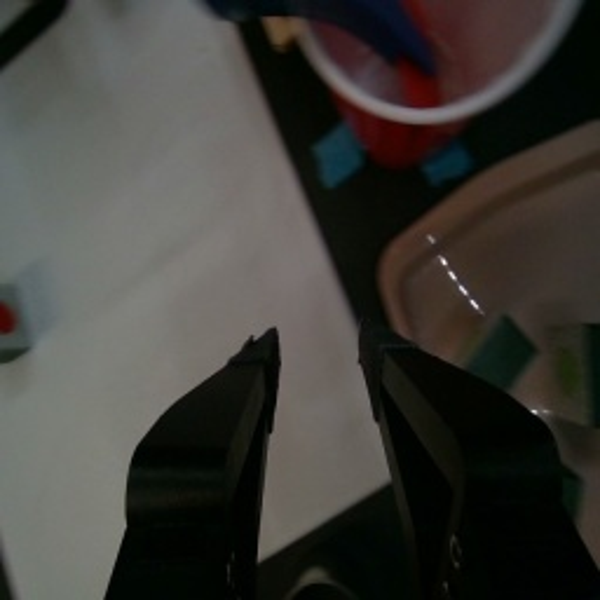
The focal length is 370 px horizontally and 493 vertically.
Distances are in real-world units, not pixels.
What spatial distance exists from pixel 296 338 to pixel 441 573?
0.162 metres

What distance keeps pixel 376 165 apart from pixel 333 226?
4.0 centimetres

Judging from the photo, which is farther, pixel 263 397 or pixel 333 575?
pixel 333 575

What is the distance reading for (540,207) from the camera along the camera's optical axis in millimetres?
216

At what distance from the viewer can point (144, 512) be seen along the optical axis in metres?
0.070

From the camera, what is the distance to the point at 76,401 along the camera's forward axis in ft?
0.880

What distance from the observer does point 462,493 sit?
0.071m

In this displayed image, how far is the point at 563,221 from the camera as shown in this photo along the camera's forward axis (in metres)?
0.213

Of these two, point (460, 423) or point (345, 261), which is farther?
point (345, 261)

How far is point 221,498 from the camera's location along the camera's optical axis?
70 mm

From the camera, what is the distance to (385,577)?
221mm

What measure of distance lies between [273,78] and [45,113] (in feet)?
0.606

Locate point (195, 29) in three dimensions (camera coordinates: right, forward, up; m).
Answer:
(-0.077, 0.263, 0.147)

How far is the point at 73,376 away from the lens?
0.270m

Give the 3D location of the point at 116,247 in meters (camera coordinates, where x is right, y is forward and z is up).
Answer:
(-0.137, 0.267, 0.029)

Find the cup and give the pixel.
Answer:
(446, 73)

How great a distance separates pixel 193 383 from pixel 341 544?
0.409 ft
